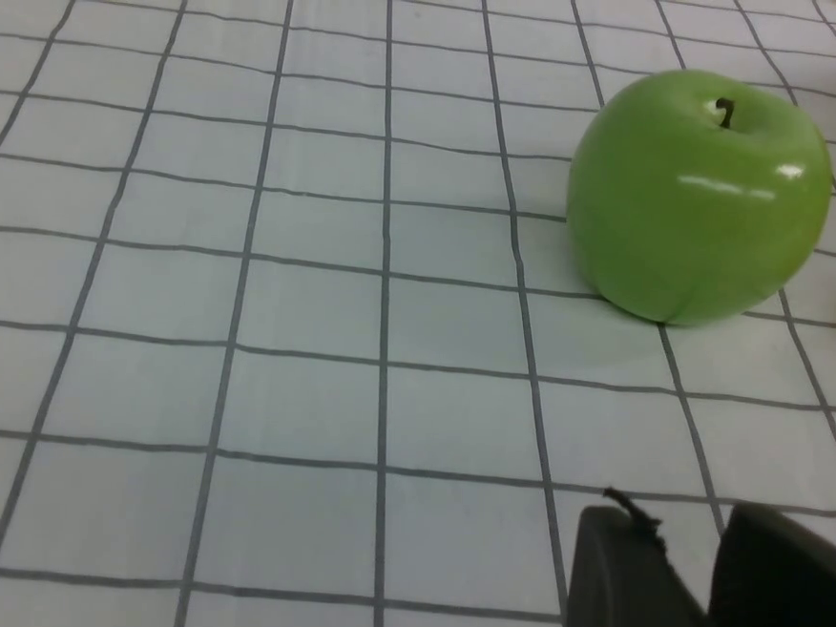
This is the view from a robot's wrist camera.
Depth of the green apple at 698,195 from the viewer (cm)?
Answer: 25.1 centimeters
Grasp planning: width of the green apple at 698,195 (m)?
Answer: 0.077 meters
